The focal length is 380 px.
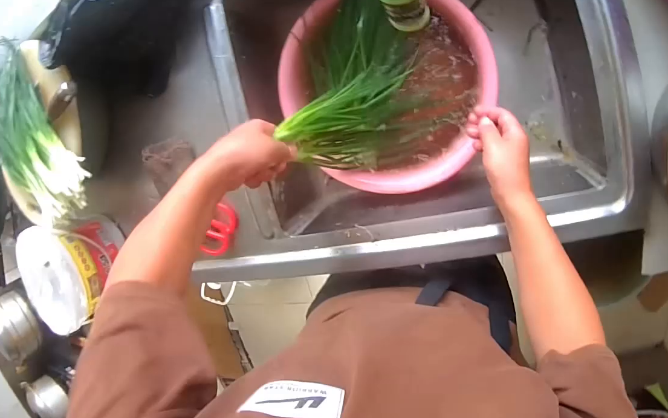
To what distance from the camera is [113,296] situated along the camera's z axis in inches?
11.70

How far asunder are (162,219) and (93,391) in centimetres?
19.4

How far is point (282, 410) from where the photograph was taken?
0.233m

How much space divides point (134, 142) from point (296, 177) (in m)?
0.320

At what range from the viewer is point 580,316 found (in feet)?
1.082

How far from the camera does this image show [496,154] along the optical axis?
0.409 meters

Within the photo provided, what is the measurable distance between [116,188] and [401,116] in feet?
1.958

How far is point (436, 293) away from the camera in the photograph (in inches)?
20.44

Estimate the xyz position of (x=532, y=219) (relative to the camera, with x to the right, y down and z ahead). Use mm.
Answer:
(222, 12, 377)

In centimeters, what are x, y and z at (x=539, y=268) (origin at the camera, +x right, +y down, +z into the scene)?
(22.3, 6.5, 35.8)

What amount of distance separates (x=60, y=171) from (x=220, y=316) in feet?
4.500

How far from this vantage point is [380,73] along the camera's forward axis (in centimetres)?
56.6

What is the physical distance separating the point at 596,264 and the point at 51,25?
1043 millimetres

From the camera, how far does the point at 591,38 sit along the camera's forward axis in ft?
1.208

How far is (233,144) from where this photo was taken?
0.402 meters

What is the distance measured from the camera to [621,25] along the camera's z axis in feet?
1.126

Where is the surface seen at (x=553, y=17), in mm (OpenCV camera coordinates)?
(368, -320, 488)

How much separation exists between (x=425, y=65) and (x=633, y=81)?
329 mm

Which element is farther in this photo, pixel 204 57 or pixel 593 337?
pixel 204 57
